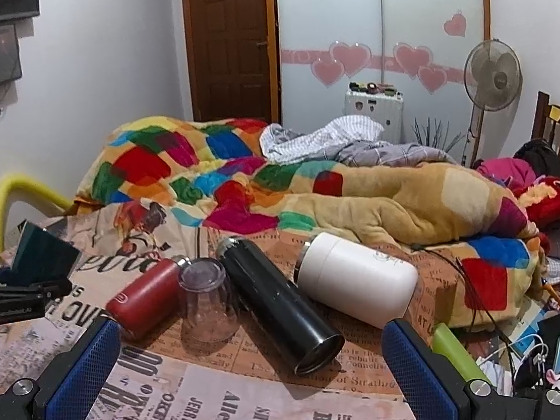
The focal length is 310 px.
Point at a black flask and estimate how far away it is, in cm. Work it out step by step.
Position in the image: (283, 304)
Edges: (257, 321), (295, 285)
Span in the image = sqrt((295 - 257)^2 + (321 - 285)^2) = 52 px
Real span: about 5.7 cm
Depth = focal length * real span / span in the image = 310 * 5.7 / 52 = 34.0 cm
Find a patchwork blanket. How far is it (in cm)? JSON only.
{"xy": [207, 173], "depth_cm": 96.2}
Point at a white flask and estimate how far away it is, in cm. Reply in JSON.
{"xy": [359, 277], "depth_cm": 32.1}
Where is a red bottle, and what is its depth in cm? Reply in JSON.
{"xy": [144, 299], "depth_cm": 34.9}
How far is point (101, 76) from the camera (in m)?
1.654
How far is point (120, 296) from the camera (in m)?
0.343
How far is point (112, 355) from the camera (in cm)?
10.3
